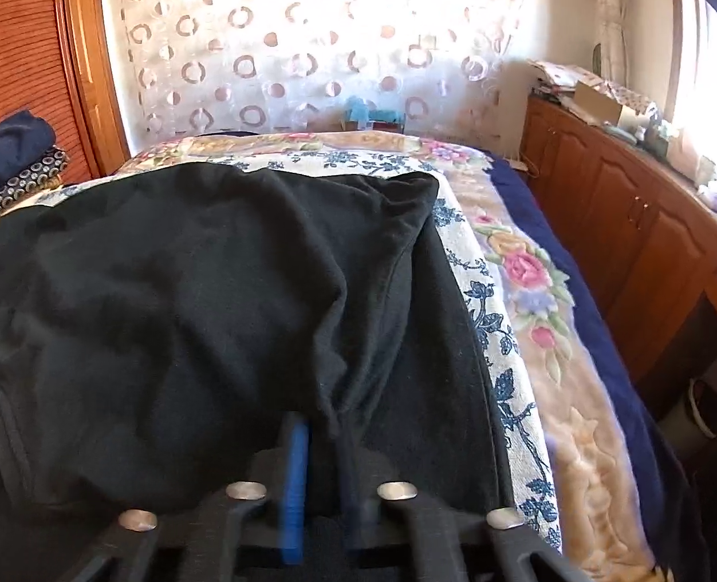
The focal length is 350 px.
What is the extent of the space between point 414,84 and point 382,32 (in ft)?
1.114

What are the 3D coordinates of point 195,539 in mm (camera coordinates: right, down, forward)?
(-31, 48, 52)

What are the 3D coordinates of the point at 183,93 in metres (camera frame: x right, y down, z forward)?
(-0.992, -1.228, 1.709)

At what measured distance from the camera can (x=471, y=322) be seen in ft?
0.618

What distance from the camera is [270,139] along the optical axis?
124.9 cm

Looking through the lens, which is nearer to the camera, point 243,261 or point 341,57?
point 243,261

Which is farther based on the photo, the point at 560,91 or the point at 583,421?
the point at 560,91

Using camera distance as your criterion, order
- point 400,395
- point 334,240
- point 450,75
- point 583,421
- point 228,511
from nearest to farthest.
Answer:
point 228,511, point 400,395, point 334,240, point 583,421, point 450,75

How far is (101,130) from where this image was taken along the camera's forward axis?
5.156ft

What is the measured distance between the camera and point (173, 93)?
1698 mm

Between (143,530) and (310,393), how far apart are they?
8.4 cm

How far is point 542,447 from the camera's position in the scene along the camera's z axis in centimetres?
14.1

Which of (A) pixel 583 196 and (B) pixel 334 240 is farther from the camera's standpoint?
(A) pixel 583 196

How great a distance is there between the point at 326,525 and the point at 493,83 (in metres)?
2.095

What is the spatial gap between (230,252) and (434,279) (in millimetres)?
121

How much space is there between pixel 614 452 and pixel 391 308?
47.5cm

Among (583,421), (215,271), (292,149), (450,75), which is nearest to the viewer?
(215,271)

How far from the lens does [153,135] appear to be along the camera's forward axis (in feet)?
6.141

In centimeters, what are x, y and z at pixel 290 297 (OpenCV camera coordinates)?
(-3.5, 0.3, 18.1)

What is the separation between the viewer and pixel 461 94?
5.508ft

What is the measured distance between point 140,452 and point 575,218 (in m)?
1.646

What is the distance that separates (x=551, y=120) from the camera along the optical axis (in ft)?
4.762

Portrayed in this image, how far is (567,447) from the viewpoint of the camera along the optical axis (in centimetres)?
40.1
